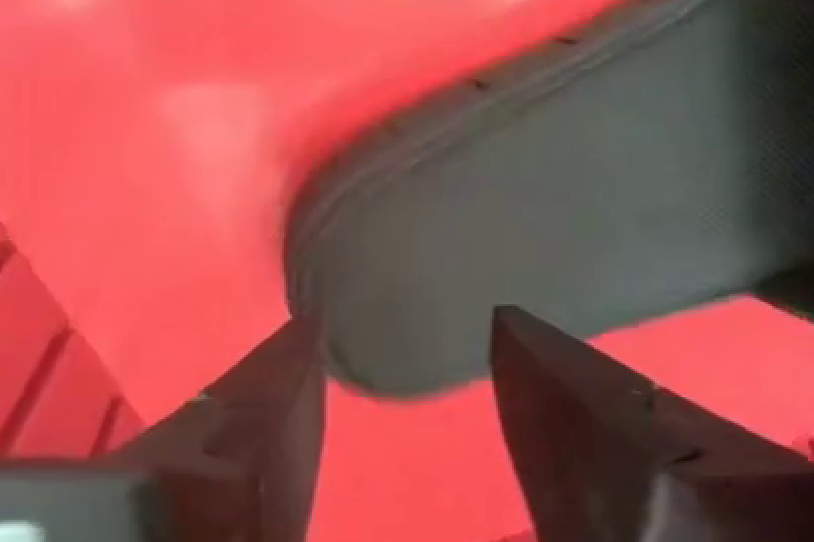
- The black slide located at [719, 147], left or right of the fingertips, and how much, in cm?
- About 8.6 centimeters right.
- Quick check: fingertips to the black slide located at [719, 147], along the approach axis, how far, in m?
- That'd be 0.067 meters.
